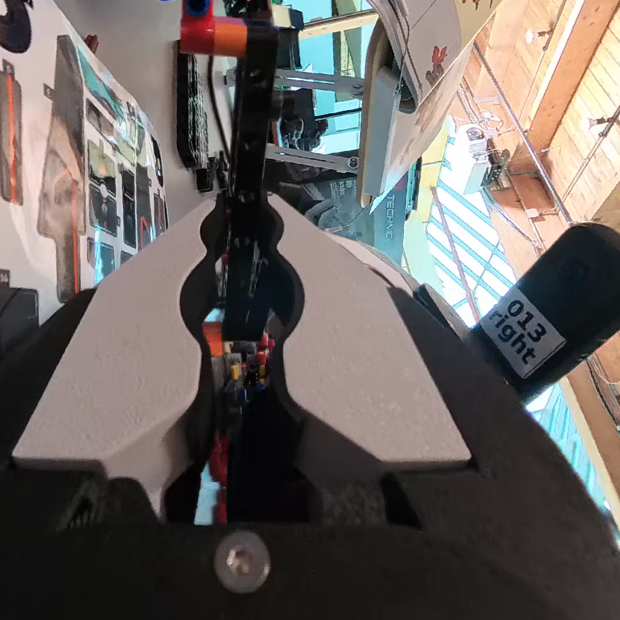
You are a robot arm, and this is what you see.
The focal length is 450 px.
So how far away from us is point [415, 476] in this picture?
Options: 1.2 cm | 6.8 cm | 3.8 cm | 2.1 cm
6.8 cm
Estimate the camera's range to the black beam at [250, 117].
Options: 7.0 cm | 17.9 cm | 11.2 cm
11.2 cm
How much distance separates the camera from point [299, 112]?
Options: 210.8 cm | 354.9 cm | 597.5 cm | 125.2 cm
354.9 cm
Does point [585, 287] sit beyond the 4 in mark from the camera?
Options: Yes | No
Yes
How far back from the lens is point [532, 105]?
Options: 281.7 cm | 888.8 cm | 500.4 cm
500.4 cm
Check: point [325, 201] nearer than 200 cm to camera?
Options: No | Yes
Yes
